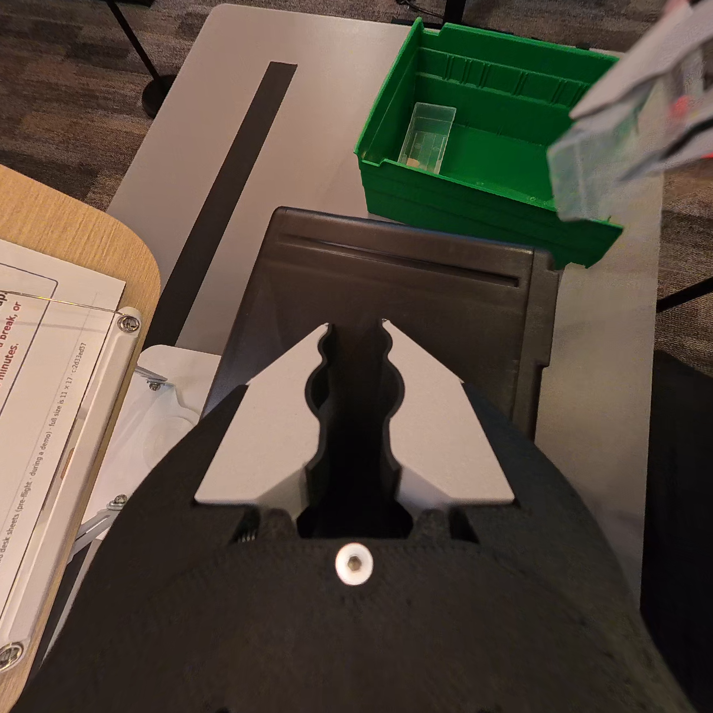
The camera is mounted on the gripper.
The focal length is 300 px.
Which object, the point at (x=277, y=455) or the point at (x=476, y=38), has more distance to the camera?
the point at (x=476, y=38)
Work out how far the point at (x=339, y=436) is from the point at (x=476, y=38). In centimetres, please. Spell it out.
forty-nine centimetres
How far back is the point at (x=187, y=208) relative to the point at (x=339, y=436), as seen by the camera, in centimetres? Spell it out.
twenty-nine centimetres
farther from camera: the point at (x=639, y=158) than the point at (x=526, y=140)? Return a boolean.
false
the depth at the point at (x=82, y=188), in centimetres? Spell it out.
one hundred thirty centimetres
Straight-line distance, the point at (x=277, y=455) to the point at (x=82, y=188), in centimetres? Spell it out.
one hundred eighty-six centimetres
